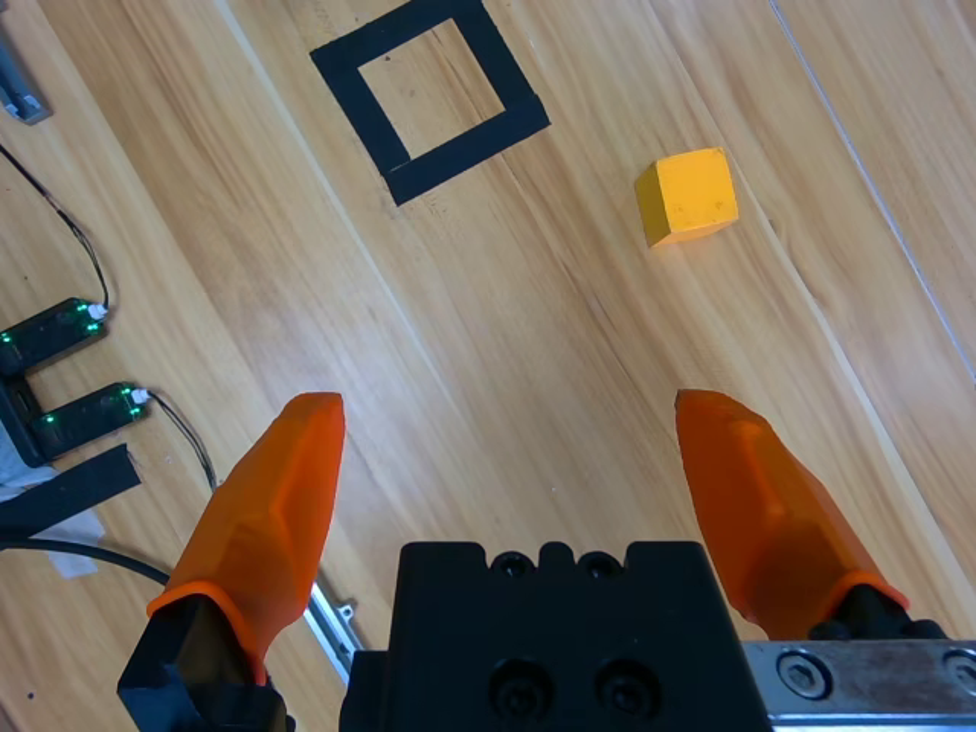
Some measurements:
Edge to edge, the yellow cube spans 4.9cm.
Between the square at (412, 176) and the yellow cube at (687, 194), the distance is 15.2cm.
